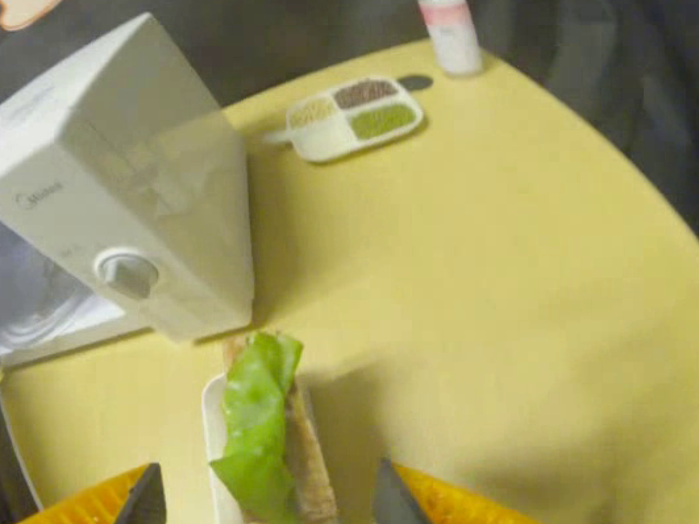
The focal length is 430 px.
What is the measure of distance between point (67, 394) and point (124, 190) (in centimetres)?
32.8

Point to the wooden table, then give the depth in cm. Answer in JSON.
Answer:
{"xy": [541, 288], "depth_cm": 30.1}

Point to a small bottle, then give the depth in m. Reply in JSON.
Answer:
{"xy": [448, 20], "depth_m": 0.431}

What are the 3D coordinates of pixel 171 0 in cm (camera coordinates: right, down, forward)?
(-22.1, -43.5, 44.9)

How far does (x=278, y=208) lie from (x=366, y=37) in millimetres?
383

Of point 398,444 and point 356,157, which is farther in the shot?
point 356,157

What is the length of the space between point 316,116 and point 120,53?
0.298 metres

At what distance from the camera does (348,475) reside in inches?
10.08

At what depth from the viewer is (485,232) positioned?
350 mm

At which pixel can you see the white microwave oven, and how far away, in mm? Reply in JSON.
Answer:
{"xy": [121, 196], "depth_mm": 215}

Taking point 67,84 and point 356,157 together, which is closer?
point 67,84

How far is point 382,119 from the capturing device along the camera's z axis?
18.74 inches

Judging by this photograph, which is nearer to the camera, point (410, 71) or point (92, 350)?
point (92, 350)

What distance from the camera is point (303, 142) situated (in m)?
0.495

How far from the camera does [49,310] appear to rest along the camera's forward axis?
408 mm

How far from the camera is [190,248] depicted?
0.912ft

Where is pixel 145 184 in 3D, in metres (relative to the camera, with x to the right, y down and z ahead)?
(-0.126, -0.058, 0.240)

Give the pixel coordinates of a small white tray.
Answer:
(228, 514)

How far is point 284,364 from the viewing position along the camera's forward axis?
18.9 cm

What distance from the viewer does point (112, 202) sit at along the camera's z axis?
8.39 inches

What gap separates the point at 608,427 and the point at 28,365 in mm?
644
